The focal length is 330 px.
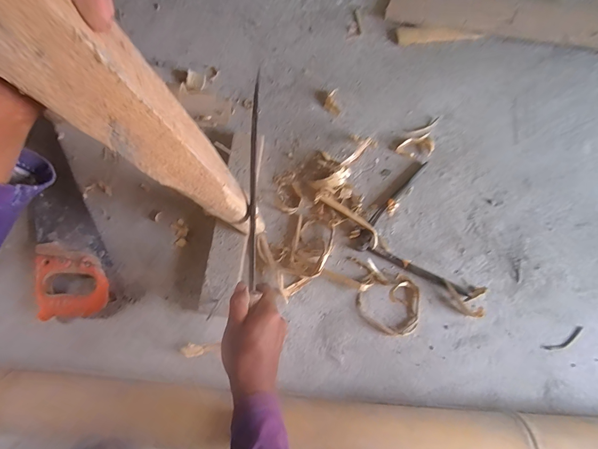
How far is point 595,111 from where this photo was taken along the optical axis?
647 mm

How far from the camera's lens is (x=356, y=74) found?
68.0cm

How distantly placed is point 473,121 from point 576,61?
0.281 m

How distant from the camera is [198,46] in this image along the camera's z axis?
690 mm

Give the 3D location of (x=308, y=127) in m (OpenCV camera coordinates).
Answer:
(0.018, -0.191, 0.643)

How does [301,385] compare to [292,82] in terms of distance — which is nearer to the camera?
[301,385]

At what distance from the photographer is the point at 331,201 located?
587mm

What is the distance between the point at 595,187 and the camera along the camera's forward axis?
1.983ft

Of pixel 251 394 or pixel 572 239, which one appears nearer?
pixel 251 394

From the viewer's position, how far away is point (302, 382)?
1.685 ft

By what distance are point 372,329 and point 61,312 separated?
0.503 metres

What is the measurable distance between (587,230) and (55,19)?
0.772 meters

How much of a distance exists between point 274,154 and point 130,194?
0.274 m

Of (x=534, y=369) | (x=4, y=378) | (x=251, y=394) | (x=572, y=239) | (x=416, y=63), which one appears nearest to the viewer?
(x=251, y=394)

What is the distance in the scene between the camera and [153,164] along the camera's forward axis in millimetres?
243

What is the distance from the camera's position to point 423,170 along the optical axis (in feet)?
1.990

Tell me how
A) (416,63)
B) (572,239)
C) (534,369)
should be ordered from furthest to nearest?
(416,63) → (572,239) → (534,369)

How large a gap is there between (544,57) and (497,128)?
0.721ft

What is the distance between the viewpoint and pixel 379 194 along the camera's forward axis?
60.7cm

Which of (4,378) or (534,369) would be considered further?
(534,369)

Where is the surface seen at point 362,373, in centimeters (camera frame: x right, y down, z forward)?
(10.0, 23.5, 51.4)

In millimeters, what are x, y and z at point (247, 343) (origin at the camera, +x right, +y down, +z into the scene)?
(-60, 139, 381)

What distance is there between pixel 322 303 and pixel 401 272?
0.147 metres
